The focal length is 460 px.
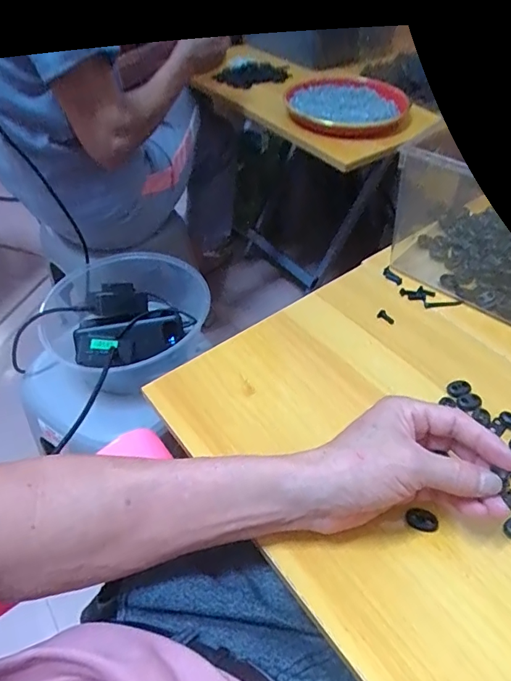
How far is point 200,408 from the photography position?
412 millimetres

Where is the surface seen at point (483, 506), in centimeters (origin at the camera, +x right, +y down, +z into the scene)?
(15.0, 10.9, 30.6)

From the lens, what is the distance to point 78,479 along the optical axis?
300 mm

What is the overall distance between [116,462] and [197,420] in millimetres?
106

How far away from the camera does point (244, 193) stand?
1.309 metres

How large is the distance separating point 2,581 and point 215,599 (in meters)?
0.139

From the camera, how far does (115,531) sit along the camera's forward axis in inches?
11.67

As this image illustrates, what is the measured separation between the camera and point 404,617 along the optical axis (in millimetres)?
304

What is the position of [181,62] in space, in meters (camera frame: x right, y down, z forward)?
(-0.120, -0.448, 0.750)

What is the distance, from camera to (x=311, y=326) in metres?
0.455

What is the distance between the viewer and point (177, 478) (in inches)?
11.96

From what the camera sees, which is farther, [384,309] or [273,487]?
[384,309]

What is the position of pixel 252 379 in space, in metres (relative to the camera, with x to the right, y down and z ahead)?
(-0.003, 0.036, 0.429)

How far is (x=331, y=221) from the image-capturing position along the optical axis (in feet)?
3.925

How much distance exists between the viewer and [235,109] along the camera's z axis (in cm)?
117.7

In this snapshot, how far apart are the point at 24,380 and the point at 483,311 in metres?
0.628

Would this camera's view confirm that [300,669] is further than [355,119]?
No

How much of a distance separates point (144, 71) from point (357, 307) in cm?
69.6

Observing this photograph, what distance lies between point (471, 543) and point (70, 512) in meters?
0.278

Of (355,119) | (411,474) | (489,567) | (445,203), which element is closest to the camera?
(411,474)

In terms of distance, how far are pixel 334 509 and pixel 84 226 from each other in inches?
30.73

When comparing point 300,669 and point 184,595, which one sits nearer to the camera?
point 300,669

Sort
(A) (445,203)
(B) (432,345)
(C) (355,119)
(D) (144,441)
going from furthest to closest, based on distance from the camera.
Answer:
(C) (355,119)
(A) (445,203)
(B) (432,345)
(D) (144,441)
